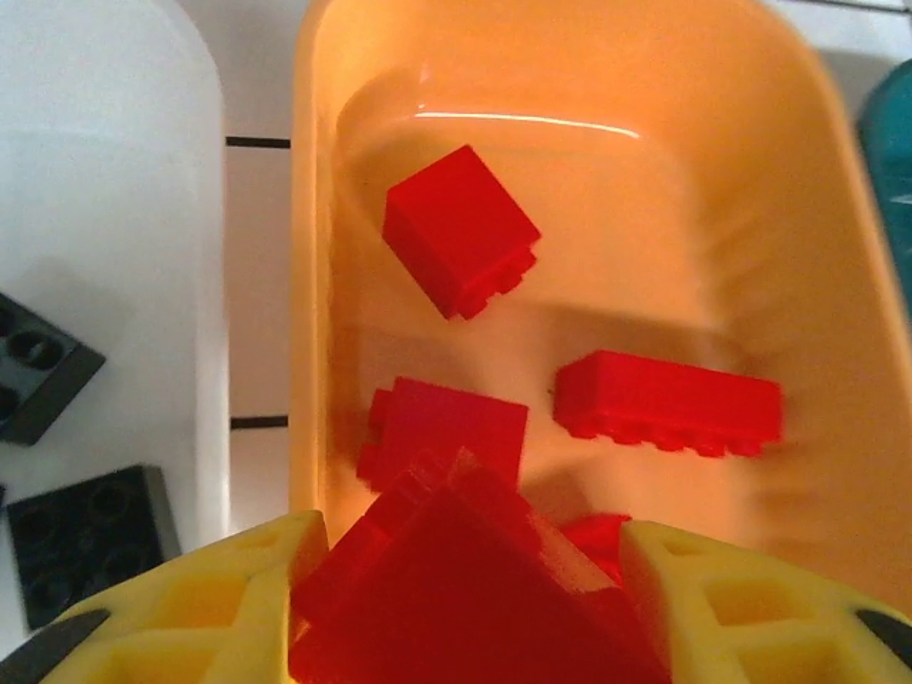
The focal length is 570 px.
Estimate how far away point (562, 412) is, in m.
0.185
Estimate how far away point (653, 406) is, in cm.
16.6
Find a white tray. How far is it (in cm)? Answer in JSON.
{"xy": [111, 138], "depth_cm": 18.1}
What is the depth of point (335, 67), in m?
0.160
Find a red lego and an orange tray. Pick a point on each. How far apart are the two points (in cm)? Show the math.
Red lego: at (453, 227), depth ≈ 17.0 cm
Orange tray: at (670, 136), depth ≈ 21.5 cm
Gap in the image plane ≈ 9.5 cm
Depth gap = 21.5 - 17.0 = 4.5 cm
Distance = √(gap in the image plane² + depth gap²) = √(9.5² + 4.5²) = 10.5 cm
